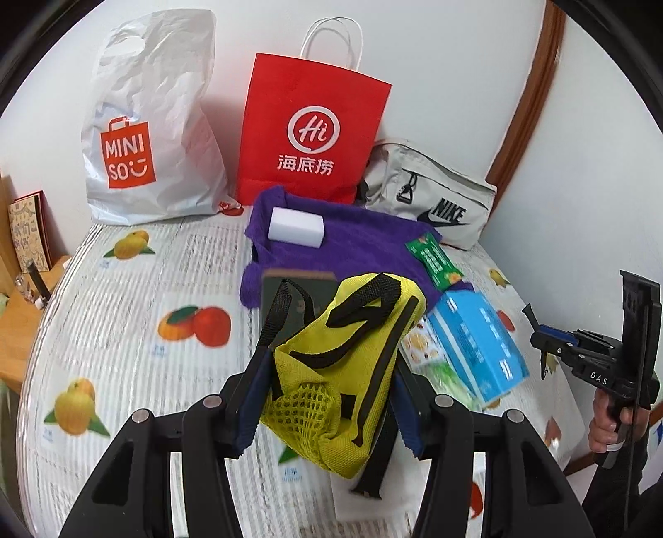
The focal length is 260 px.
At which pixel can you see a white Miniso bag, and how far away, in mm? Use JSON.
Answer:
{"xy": [145, 145], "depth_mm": 220}

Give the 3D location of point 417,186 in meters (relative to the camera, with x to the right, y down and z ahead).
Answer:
(0.178, -0.200, 0.453)

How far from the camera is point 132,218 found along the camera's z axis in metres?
0.305

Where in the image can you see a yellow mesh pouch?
(344,373)

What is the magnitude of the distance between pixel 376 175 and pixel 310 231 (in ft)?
0.699

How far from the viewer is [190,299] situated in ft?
0.872

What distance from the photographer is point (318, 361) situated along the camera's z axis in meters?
0.115

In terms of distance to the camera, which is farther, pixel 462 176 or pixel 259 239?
pixel 462 176

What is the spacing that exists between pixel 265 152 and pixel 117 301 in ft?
1.032

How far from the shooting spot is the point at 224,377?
218 mm

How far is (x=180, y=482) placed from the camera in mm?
136

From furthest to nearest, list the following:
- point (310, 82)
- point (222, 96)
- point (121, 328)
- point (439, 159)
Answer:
point (439, 159) → point (222, 96) → point (310, 82) → point (121, 328)

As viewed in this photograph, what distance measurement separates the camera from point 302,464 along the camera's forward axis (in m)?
0.180

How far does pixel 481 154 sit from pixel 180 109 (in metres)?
0.763

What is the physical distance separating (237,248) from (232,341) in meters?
0.151

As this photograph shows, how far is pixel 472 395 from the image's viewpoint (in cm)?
25.6

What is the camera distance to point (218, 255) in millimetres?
326

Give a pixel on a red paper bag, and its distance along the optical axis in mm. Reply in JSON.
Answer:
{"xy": [311, 128], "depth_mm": 352}

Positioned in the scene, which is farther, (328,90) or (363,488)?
(328,90)

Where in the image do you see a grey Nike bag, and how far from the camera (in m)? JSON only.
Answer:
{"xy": [431, 199], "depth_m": 0.461}

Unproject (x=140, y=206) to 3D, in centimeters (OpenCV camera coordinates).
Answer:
(-27.8, -12.1, 29.0)
